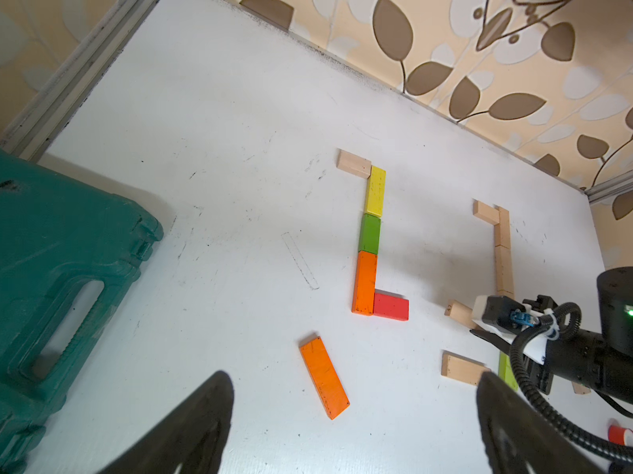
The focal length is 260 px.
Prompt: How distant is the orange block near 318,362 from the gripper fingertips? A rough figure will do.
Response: 27 cm

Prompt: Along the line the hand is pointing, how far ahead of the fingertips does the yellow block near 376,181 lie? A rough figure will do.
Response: 39 cm

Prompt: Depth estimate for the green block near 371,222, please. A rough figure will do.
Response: 44 cm

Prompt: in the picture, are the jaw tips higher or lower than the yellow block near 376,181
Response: lower

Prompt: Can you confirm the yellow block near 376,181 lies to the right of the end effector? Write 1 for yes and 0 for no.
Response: 1

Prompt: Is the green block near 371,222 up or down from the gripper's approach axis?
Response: down

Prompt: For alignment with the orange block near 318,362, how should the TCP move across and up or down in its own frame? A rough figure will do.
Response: left: 5 cm, then down: 20 cm

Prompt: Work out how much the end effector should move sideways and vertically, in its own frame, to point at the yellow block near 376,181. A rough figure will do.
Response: right: 4 cm, then down: 4 cm

